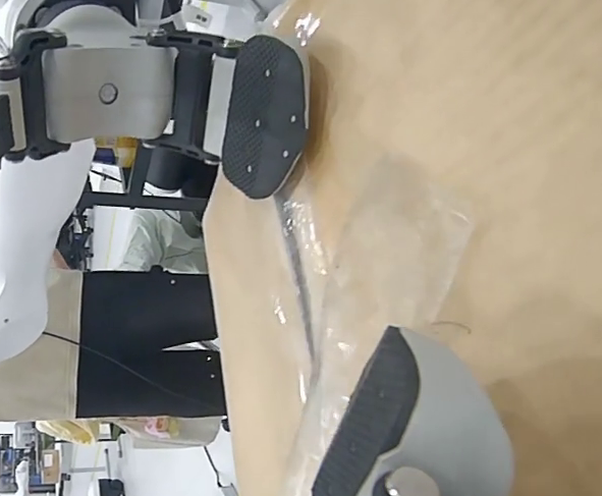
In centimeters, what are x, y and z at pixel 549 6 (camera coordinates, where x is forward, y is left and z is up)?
(13.5, -5.6, 5.5)

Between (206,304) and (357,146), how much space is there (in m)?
0.818

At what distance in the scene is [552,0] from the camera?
0.440 feet

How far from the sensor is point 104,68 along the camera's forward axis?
219 millimetres

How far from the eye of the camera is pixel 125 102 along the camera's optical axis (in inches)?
9.05

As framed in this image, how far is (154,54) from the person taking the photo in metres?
0.226

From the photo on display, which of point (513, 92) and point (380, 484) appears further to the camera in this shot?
point (513, 92)

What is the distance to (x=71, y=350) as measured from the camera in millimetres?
797

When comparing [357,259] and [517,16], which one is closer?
[517,16]

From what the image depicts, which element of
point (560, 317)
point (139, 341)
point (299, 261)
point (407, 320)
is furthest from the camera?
point (139, 341)

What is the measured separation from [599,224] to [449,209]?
0.041m

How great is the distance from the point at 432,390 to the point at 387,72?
0.406 ft

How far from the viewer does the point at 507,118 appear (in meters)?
0.143

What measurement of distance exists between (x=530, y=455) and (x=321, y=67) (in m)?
0.154

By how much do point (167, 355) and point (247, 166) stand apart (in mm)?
784

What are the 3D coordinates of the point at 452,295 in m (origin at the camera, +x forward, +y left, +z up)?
(0.152, -0.041, -0.014)

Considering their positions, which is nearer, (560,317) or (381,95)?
(560,317)

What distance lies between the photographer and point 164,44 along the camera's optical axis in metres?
0.230

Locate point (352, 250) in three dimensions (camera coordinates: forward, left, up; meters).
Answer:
(0.188, -0.018, -0.002)

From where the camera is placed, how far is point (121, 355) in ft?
2.822

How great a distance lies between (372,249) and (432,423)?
0.332ft

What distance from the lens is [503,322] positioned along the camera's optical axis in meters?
0.138

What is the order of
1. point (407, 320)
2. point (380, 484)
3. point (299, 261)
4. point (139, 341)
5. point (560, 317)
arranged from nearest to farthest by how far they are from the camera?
point (380, 484)
point (560, 317)
point (407, 320)
point (299, 261)
point (139, 341)
